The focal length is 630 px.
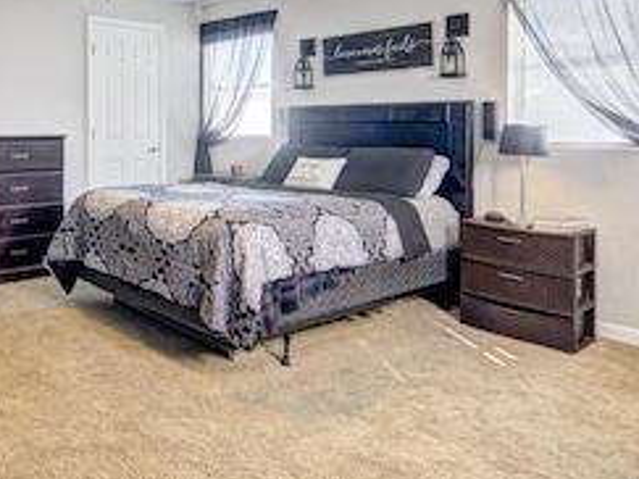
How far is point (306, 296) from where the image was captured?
332cm

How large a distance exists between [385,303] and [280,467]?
1953mm

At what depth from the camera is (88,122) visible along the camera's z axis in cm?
530

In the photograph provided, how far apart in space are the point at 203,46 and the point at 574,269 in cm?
395

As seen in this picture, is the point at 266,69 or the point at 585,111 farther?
the point at 266,69

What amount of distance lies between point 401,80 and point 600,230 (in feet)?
5.20

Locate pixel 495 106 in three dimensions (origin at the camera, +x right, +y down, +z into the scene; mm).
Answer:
(1063, -894, 4278)

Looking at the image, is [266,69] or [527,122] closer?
[527,122]

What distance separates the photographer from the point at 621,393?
3.29m

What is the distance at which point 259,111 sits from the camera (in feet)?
18.7

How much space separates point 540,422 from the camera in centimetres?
291

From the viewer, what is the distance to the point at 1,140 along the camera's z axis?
4224 millimetres

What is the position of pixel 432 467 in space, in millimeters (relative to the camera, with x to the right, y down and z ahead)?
(328, 729, 2472)

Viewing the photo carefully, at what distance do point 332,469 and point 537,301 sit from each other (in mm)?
1861

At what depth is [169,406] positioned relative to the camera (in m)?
2.70

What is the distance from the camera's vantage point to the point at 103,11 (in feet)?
17.2

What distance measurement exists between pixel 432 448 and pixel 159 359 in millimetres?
1319

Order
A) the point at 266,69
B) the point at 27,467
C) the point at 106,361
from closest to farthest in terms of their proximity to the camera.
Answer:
the point at 27,467 → the point at 106,361 → the point at 266,69

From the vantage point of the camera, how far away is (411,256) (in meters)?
3.90

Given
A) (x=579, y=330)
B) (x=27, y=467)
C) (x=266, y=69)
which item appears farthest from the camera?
(x=266, y=69)

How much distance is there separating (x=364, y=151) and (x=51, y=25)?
2.86 meters

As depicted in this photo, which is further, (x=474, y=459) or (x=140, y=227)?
(x=140, y=227)

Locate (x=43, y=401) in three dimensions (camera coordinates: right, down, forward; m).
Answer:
(-1.18, 0.67, 2.64)
